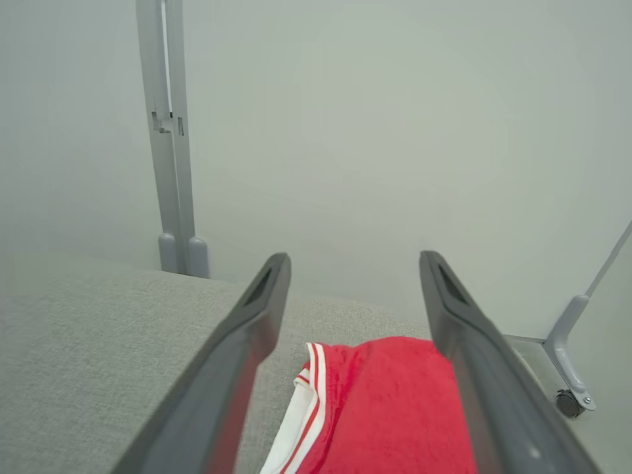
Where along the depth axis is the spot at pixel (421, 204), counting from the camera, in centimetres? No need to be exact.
The camera is 68 centimetres from the spot at pixel (421, 204).

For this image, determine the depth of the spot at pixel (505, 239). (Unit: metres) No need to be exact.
That's 0.71 metres.

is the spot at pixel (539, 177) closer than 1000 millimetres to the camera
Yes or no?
Yes.

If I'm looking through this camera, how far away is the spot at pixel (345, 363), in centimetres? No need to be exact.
Roughly 29 centimetres from the viewpoint.

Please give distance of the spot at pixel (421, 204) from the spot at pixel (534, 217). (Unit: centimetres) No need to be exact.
26 centimetres

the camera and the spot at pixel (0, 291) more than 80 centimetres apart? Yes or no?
No.

